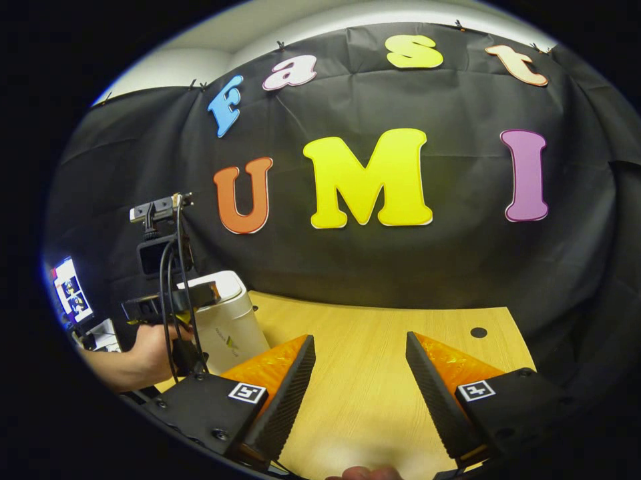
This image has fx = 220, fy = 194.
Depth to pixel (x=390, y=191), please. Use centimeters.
Maybe 52.7 cm.

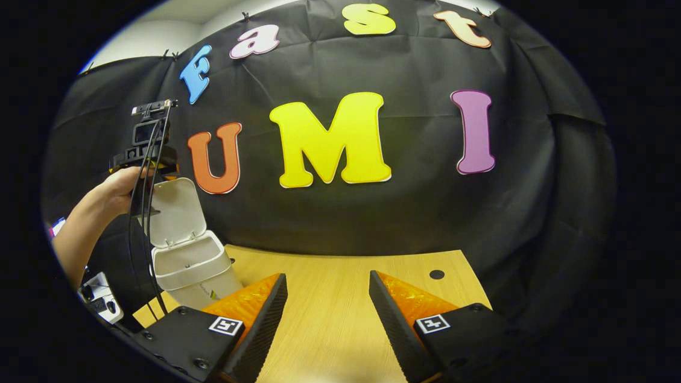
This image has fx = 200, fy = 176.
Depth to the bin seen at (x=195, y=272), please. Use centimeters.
Maybe 28.2 cm.

